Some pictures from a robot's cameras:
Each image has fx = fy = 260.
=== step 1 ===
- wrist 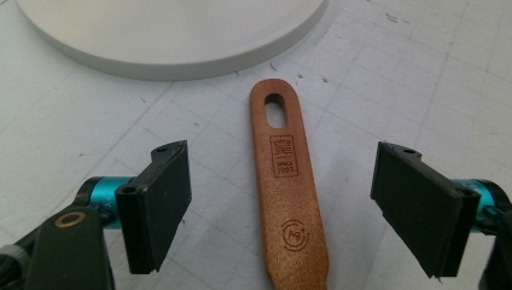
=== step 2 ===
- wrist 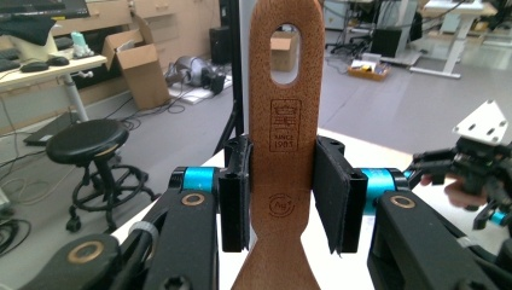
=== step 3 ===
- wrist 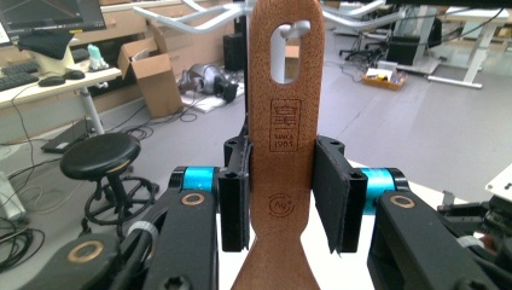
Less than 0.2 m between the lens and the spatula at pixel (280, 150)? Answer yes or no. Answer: yes
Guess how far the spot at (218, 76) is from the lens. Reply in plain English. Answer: The spot at (218, 76) sits about 2.523 m away.
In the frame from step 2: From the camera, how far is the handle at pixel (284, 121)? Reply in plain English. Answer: The depth is 0.092 m.
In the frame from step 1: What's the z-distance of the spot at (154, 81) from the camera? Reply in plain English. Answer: The spot at (154, 81) sits about 0.141 m away.
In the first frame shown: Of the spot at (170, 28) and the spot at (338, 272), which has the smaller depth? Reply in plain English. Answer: Should be the spot at (338, 272).
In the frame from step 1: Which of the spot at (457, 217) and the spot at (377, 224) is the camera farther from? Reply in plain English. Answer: The spot at (377, 224) is deeper.
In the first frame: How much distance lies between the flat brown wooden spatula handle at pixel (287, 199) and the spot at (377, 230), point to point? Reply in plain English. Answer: That's roughly 0.042 m.
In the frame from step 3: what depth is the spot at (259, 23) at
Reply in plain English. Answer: About 0.084 m from the camera.
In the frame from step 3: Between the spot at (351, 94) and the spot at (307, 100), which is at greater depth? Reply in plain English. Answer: The more distant is the spot at (351, 94).
